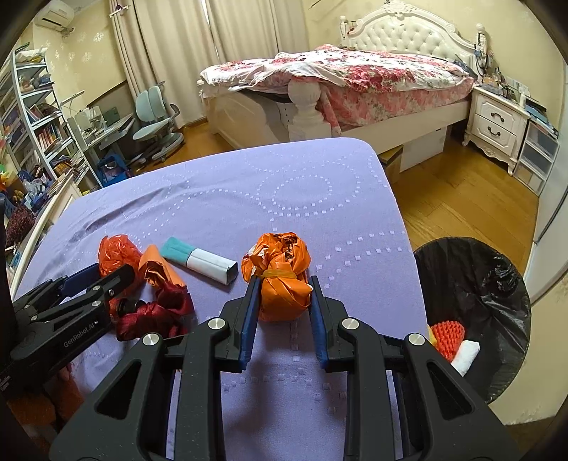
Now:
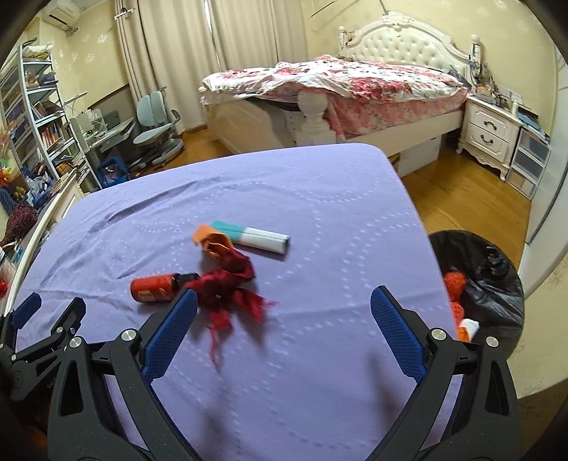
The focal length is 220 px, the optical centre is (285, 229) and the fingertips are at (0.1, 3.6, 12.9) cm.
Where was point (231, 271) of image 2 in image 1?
[165, 305]
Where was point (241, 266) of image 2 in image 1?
[177, 300]
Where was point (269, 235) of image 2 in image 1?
[215, 261]
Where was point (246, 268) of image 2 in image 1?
[183, 302]
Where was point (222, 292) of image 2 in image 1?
[157, 328]
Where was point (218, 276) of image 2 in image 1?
[152, 311]
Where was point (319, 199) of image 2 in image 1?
[283, 212]
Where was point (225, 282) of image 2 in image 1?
[158, 318]
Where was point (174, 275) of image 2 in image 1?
[122, 300]
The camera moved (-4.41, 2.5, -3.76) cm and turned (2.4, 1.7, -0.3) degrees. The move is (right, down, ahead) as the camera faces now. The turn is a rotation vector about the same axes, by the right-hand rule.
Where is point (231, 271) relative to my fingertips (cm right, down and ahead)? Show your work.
Match in image 1: (165, 305)
Lens distortion: too large to triangulate
Estimated depth: about 15.8 cm
Right of the camera = (x - centre x) * depth / focal length = (231 - 285) * 15.8 / 220 = -3.9 cm
Down from the camera = (y - centre y) * depth / focal length = (271 - 229) * 15.8 / 220 = 3.0 cm
From the fingertips = (right, down, depth) - fingertips = (-3.9, 3.0, 15.8) - (0.1, 3.6, 12.9) = (-4.0, -0.6, 2.9) cm
Is that point where the fingertips would close? no
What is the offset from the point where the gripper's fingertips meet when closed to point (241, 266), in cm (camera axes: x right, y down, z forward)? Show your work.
Match in image 1: (177, 300)
Lens distortion: too large to triangulate
Estimated depth: about 16.2 cm
Right of the camera = (x - centre x) * depth / focal length = (241 - 285) * 16.2 / 220 = -3.2 cm
Down from the camera = (y - centre y) * depth / focal length = (266 - 229) * 16.2 / 220 = 2.7 cm
From the fingertips = (right, down, depth) - fingertips = (-3.2, 2.7, 16.2) - (0.1, 3.6, 12.9) = (-3.3, -0.9, 3.3) cm
Is that point where the fingertips would close? no
